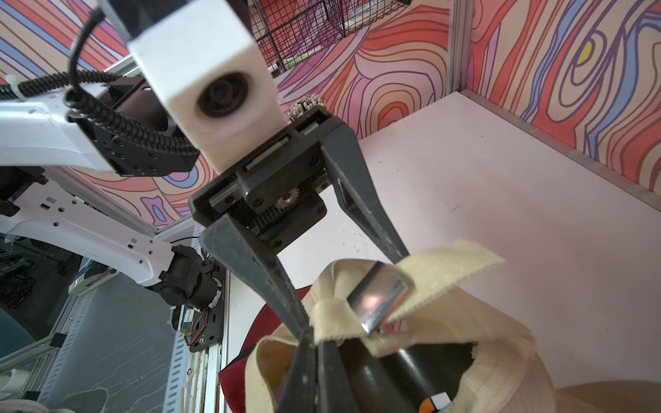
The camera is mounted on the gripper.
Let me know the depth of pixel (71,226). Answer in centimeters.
roughly 31.6cm
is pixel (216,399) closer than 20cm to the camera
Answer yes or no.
no
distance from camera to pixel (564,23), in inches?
roughly 15.2in
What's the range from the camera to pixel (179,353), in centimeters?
roughly 46.8cm
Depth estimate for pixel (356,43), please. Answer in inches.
roughly 21.7in
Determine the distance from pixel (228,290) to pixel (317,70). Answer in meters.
roughly 0.530m
